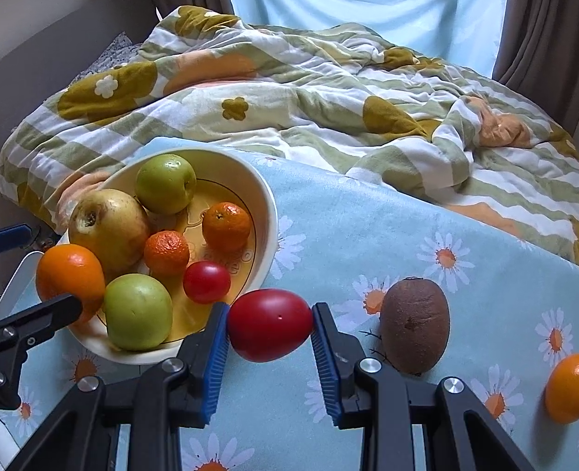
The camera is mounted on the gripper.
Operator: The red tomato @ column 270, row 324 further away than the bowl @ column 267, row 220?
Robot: No.
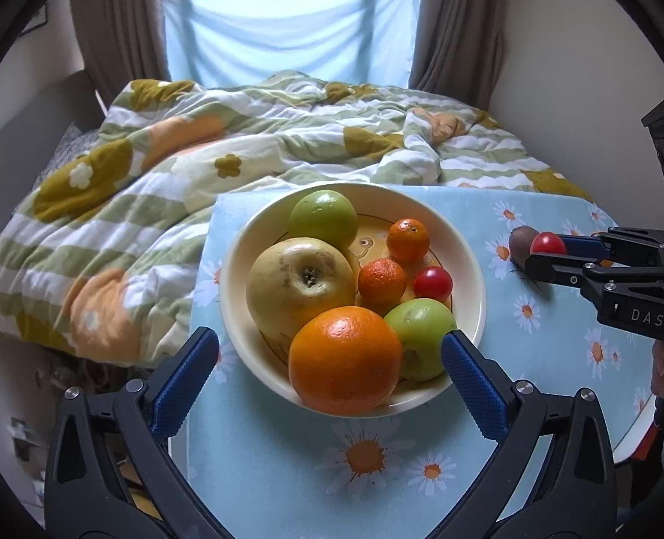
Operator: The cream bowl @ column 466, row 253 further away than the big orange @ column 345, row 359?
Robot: Yes.
